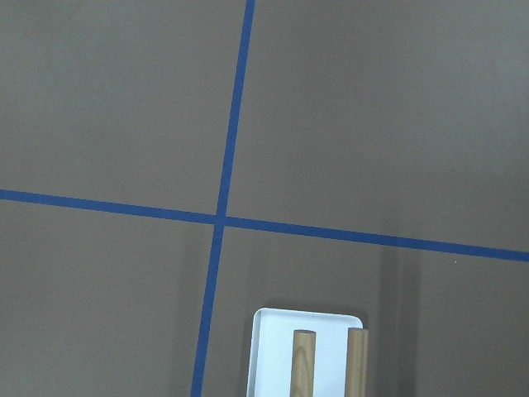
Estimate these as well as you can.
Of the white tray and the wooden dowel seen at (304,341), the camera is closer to the wooden dowel.
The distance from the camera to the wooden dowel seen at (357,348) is 0.274 metres.
